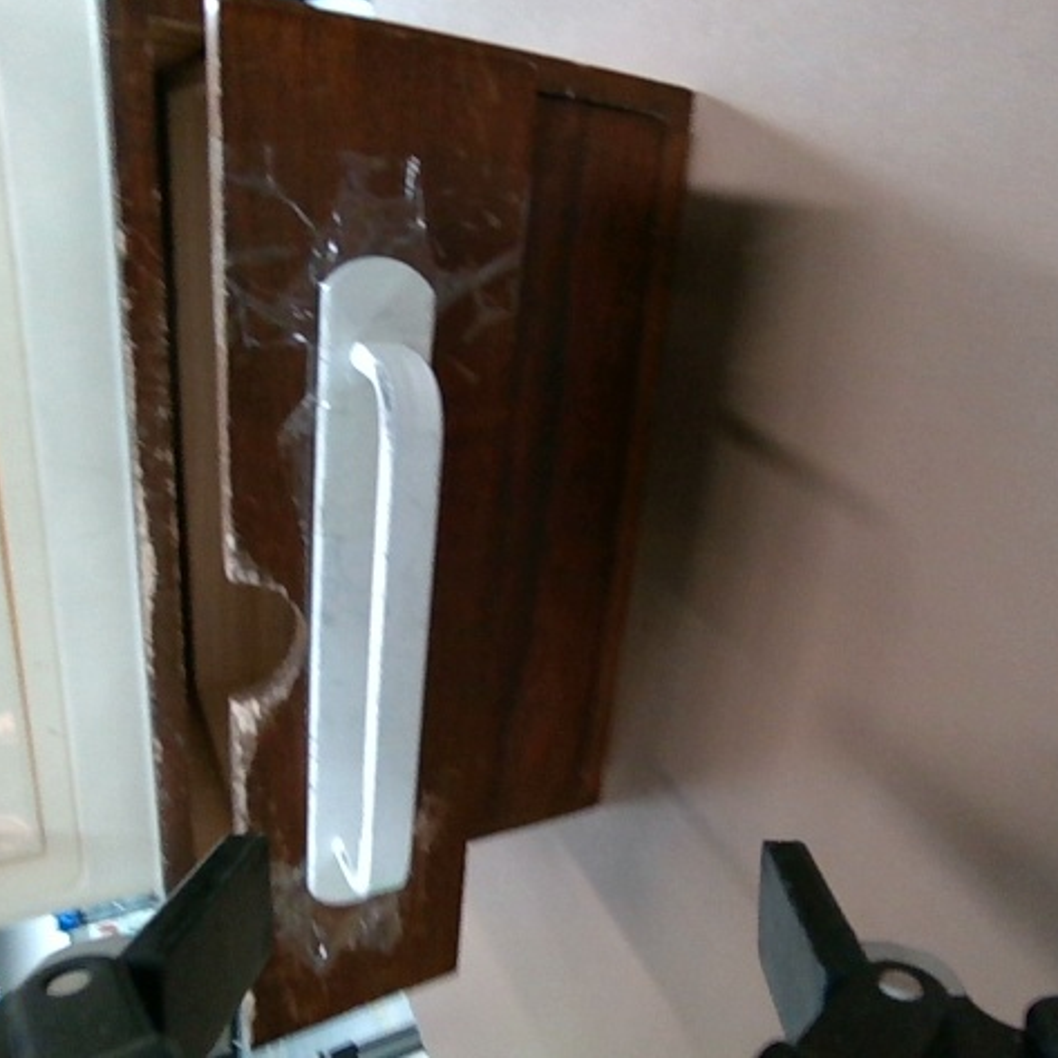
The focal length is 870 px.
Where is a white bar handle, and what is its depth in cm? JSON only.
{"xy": [374, 591], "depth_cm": 22.9}
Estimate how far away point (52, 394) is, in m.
0.285
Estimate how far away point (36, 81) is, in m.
0.256
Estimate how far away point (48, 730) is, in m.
0.322
